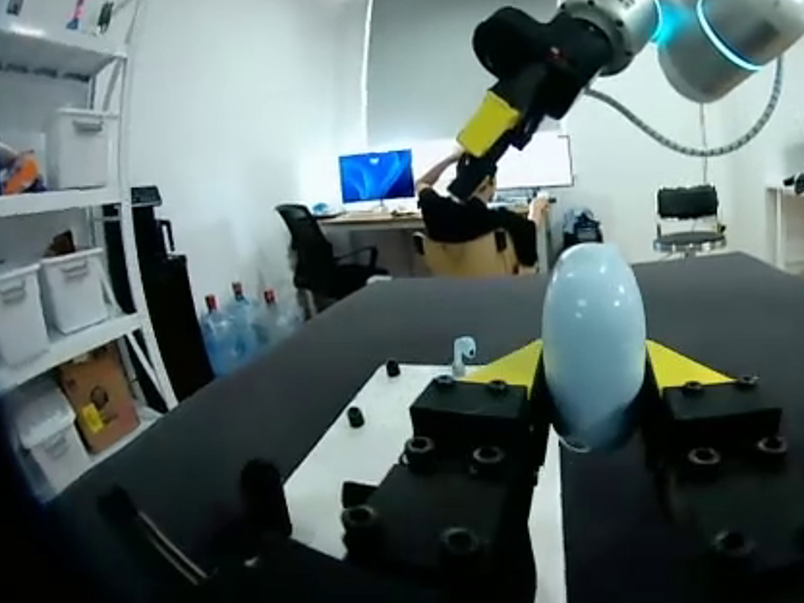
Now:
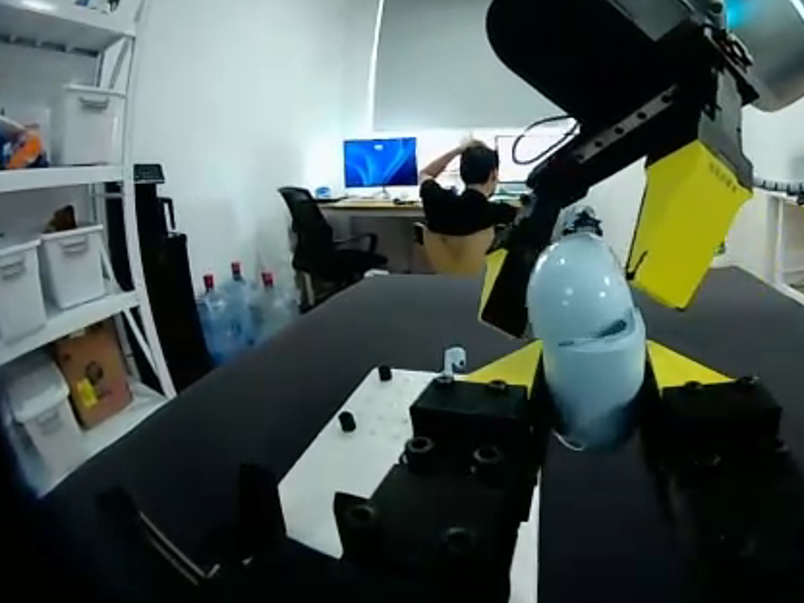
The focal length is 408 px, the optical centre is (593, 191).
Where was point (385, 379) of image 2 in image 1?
[393, 375]
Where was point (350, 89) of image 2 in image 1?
[343, 105]
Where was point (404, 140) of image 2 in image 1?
[399, 152]
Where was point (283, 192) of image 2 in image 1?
[280, 210]
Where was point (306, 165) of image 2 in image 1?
[303, 182]
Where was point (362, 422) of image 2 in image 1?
[371, 417]
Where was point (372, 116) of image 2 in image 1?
[366, 131]
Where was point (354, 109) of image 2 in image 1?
[348, 124]
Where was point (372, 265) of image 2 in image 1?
[373, 274]
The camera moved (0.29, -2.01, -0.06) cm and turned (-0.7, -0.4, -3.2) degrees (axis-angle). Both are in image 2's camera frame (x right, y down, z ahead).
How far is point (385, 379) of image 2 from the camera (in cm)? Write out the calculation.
Match in image 1: (393, 375)
Lens distortion: too large to triangulate
Estimated depth ≈ 29.3 cm
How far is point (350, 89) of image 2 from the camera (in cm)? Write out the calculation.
Match in image 1: (343, 105)
Lens distortion: too large to triangulate
Estimated depth ≈ 271.2 cm
